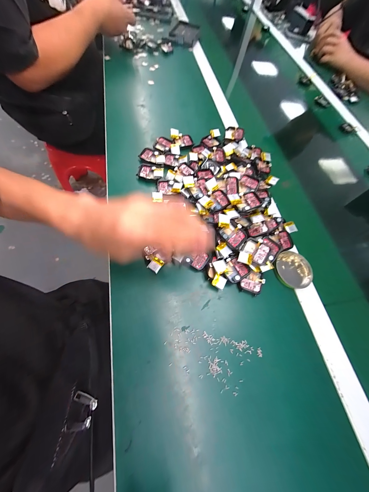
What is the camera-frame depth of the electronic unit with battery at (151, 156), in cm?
36.7
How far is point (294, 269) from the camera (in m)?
0.305
